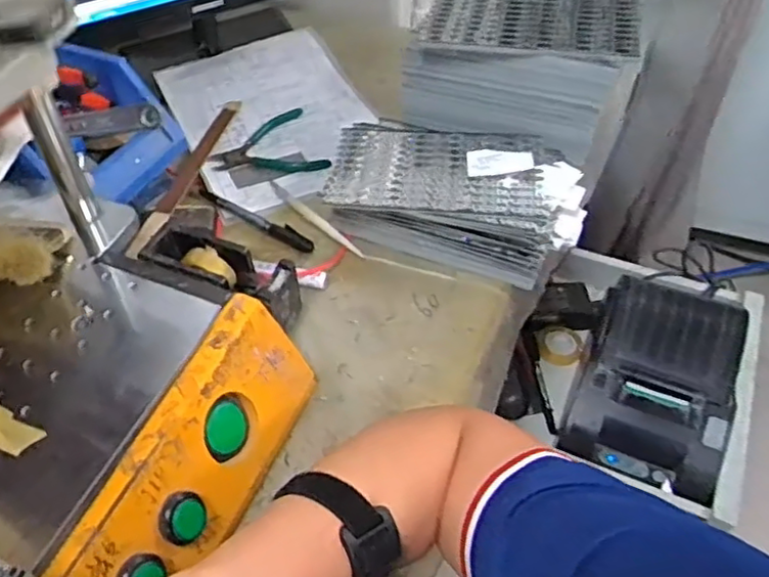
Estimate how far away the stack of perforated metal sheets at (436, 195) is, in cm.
63.3
